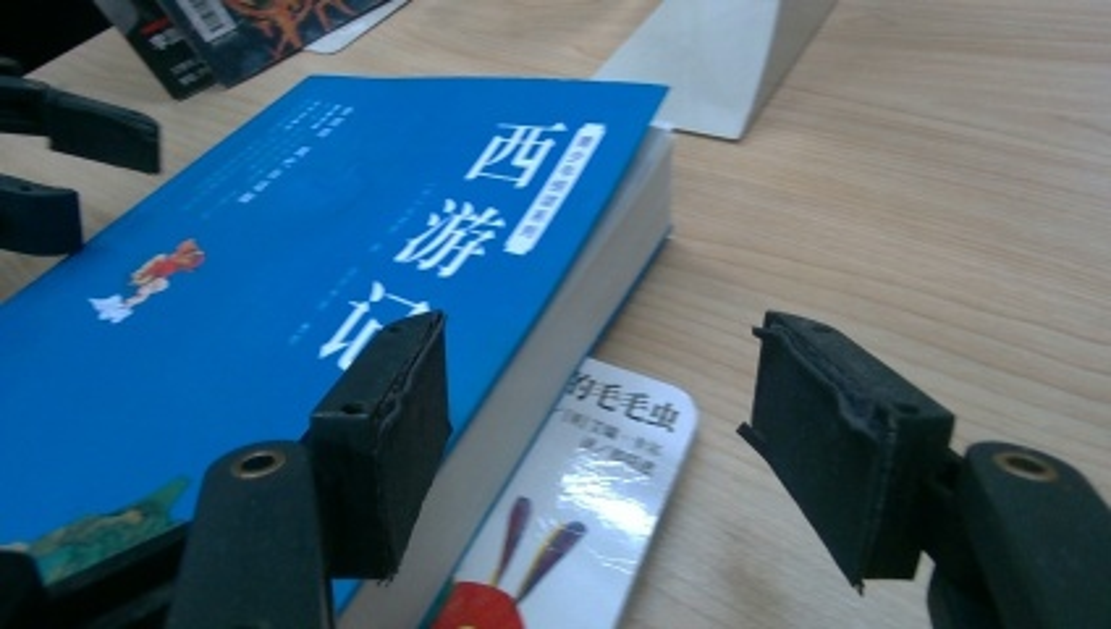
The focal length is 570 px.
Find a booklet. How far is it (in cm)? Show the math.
Pixel: (590, 494)
Edges: (507, 485), (649, 547)
Apparent size = sqrt((649 - 507)^2 + (547 - 485)^2) = 155 px
Actual size ≈ 3.7 cm
Distance from the camera = focal length * actual size / apparent size = 570 * 3.7 / 155 = 13.6 cm
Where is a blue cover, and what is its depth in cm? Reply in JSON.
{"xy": [315, 263], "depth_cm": 15.8}
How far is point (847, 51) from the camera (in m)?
0.248
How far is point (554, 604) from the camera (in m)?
0.125
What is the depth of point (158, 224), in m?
0.190
